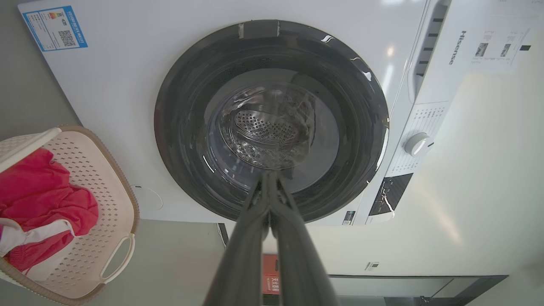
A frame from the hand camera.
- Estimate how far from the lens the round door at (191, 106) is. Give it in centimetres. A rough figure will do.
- 41 centimetres
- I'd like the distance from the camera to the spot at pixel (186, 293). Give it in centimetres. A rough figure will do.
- 103 centimetres
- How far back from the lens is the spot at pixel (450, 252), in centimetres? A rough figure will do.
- 124 centimetres
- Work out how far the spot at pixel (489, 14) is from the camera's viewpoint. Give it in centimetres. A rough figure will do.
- 32 centimetres
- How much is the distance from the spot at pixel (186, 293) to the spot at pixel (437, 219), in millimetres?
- 1360 millimetres
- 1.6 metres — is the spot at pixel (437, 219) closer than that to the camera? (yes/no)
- yes
